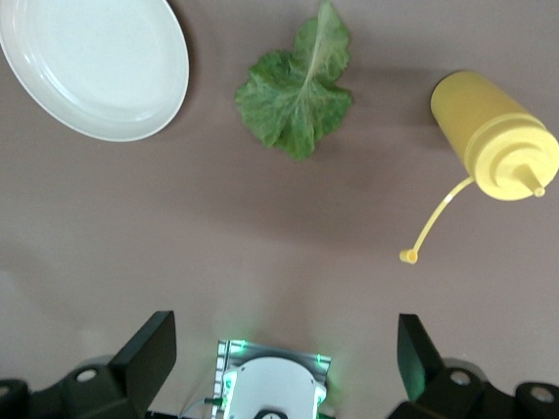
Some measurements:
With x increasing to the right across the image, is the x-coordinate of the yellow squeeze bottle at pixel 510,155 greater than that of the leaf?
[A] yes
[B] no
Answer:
[A] yes
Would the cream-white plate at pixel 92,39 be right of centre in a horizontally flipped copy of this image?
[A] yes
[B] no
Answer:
[A] yes
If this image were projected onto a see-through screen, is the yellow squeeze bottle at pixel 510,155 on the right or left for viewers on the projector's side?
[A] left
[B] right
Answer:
[B] right
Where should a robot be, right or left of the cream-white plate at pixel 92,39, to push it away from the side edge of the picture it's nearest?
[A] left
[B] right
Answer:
[A] left
